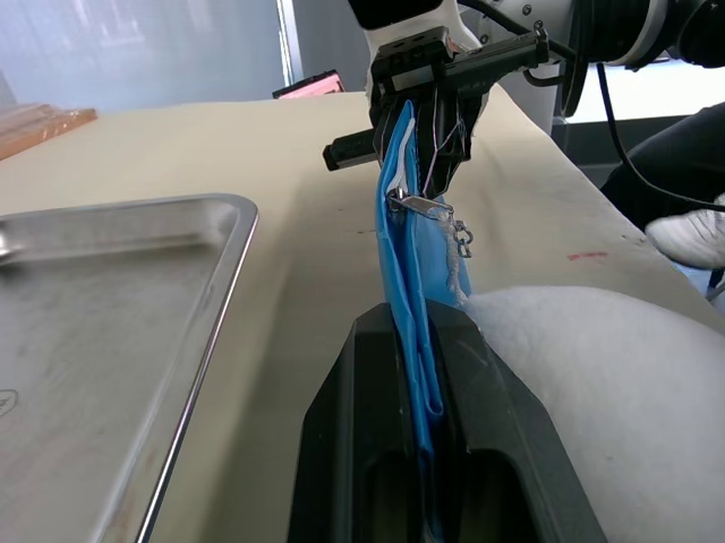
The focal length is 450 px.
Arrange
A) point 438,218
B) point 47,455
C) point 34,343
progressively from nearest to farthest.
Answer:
point 438,218, point 47,455, point 34,343

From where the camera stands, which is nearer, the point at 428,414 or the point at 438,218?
the point at 428,414

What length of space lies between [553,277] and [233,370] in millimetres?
149

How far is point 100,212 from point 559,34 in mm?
290

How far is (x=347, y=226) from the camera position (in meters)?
0.267

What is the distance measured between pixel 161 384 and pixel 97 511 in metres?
0.049

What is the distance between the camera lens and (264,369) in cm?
17.4

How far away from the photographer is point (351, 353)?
0.070 meters

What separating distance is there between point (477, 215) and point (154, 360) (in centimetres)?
19.2

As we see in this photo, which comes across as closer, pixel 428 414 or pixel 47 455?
pixel 428 414

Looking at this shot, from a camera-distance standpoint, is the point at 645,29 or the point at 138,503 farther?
the point at 645,29

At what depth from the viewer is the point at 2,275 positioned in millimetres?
263

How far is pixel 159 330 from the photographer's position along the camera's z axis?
197 millimetres

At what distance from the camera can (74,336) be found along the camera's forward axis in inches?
7.99

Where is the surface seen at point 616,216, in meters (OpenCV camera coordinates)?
(0.144, -0.031, 0.252)

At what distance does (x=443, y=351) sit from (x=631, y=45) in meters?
0.289

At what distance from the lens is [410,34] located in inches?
8.00

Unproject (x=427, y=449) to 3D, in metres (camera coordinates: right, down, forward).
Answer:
(0.009, 0.025, 0.061)

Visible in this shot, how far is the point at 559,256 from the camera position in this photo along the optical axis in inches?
8.88

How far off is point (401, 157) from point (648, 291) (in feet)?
0.480

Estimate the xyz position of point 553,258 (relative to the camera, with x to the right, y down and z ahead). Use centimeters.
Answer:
(9.5, -0.6, 22.4)

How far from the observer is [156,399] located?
15.9 cm

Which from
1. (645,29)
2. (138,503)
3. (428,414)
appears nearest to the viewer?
(428,414)
